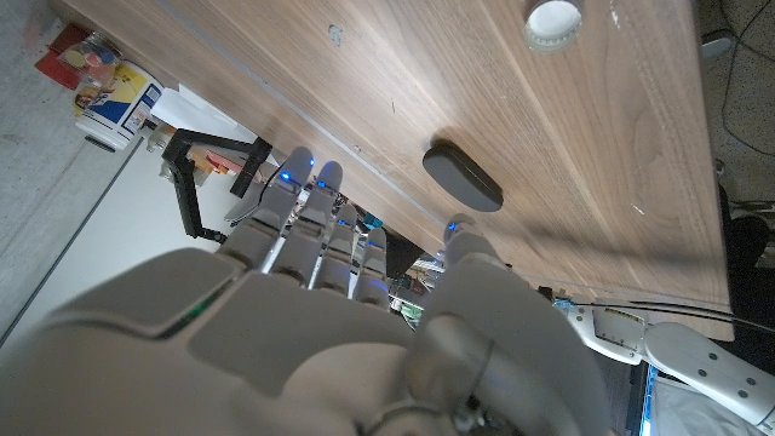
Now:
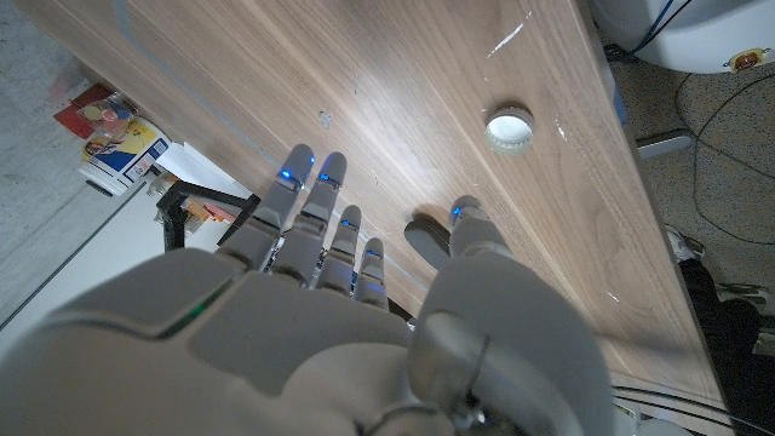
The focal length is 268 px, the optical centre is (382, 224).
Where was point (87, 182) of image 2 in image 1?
[87, 138]
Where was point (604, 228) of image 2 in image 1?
[644, 133]
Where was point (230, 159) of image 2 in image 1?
[231, 98]
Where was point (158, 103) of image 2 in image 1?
[144, 38]
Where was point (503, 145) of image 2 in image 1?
[542, 43]
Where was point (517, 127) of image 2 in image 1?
[562, 17]
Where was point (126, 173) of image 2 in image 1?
[125, 125]
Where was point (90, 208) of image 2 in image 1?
[94, 167]
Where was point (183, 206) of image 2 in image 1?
[187, 157]
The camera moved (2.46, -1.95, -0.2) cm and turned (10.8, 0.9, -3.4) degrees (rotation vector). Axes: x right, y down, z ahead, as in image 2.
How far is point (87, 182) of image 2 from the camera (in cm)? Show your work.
Match in image 1: (87, 138)
Lens distortion: small
Corrected for the turn = (87, 138) rotated by (-10.8, -0.9, 3.4) degrees = (96, 173)
Disparity in x = 96 - 87 = 9 px, too small to triangulate
Depth ≈ 90.7 cm
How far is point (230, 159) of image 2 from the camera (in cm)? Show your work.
Match in image 1: (231, 98)
Lens distortion: small, but non-square pixels can throw off triangulation
Depth ≈ 61.2 cm
